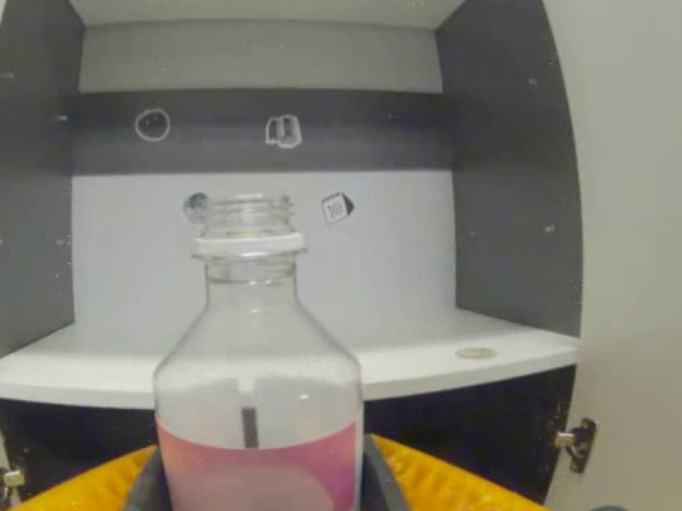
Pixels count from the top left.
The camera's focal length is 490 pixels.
In this image, the depth of the spot at pixel (619, 212) is roughly 350 millimeters.
Along the camera's viewing axis, the spot at pixel (531, 355) is 378 millimeters out.
Of the spot at pixel (396, 48) and the spot at pixel (582, 460), the camera is farther from the spot at pixel (396, 48).
The camera's distance to the spot at pixel (445, 200) is greater than its distance to the spot at pixel (231, 330) by 543 millimeters.
The photo places the spot at pixel (375, 367) at a depth of 383 millimeters.
Measured point to point, the spot at pixel (396, 48) and the spot at pixel (582, 460) are 633 millimeters apart.
